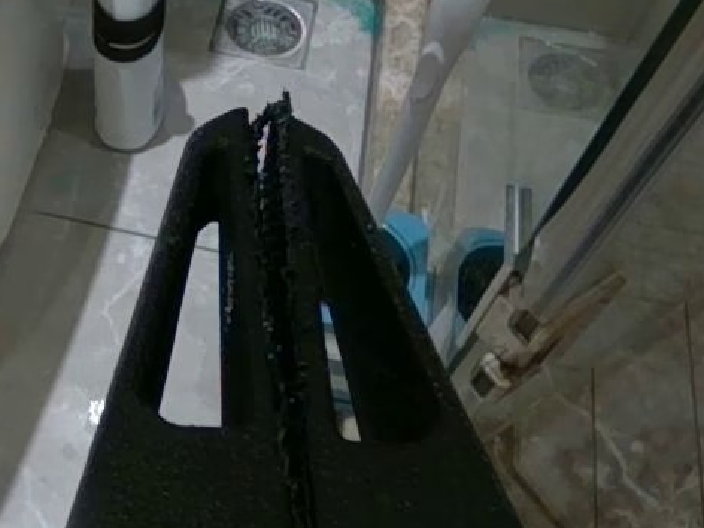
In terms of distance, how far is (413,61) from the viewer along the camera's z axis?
0.94 meters

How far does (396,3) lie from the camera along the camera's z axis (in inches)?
38.95

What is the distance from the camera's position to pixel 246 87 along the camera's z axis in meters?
0.95

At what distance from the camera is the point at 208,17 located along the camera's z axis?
3.238 ft

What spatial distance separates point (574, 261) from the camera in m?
0.45

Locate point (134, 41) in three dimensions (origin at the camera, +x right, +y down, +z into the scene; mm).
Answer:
(-179, -183, 763)

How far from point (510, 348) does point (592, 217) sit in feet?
0.36

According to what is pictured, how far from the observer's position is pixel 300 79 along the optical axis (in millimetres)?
971

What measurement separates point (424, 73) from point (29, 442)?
1.403 ft

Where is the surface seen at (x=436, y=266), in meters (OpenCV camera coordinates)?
(0.052, 0.000, 0.668)

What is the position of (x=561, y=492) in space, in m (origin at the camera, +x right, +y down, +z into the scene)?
(0.150, 0.170, 0.780)

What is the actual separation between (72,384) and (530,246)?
0.43 metres

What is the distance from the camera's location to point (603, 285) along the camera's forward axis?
46.7 centimetres

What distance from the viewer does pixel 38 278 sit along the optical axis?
795 millimetres

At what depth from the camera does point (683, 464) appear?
2.676ft
